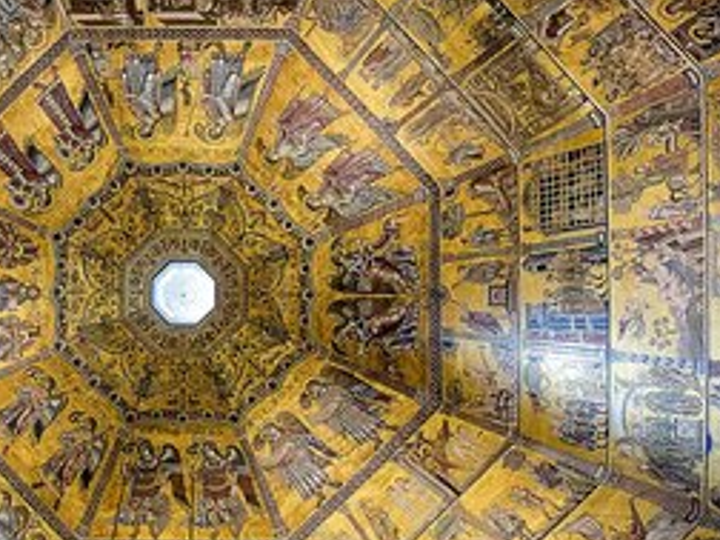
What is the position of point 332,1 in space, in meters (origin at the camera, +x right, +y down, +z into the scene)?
(-0.41, -3.51, 12.13)

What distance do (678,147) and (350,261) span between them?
524 cm

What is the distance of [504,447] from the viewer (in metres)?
13.1

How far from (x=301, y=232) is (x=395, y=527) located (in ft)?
15.8

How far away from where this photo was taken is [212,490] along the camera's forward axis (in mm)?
14226

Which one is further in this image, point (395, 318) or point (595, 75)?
point (395, 318)

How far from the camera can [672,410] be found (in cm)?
1139

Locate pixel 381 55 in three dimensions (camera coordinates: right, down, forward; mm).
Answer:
(226, -2877, 12573)

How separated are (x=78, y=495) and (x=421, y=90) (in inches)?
309

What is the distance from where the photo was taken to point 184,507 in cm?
1395

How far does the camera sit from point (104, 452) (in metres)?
14.0

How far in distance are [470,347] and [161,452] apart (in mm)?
5171

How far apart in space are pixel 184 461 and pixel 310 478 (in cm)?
206

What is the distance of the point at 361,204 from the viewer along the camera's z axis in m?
14.3

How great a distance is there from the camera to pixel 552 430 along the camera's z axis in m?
12.6

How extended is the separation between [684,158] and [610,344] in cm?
240

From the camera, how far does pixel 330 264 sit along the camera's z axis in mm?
14791

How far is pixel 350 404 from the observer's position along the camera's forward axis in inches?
570

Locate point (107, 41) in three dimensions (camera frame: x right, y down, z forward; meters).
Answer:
(-3.52, -3.19, 12.28)

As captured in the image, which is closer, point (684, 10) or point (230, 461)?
point (684, 10)
